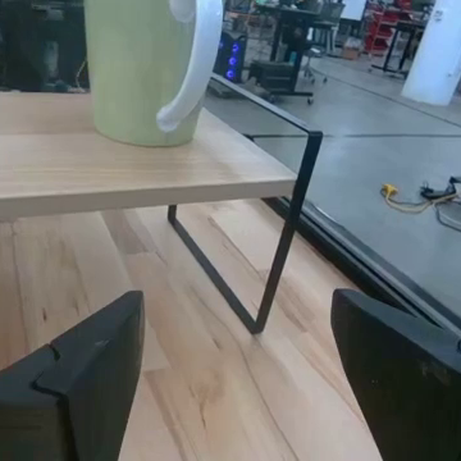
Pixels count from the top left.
Question: Which vertical line of a 3x3 composition grid lies closer to the white mug: left or right?
Answer: Left

Question: In an upside-down mirrored copy of this picture, flipped only top to bottom, which half holds the white mug: left or right?
Answer: Left

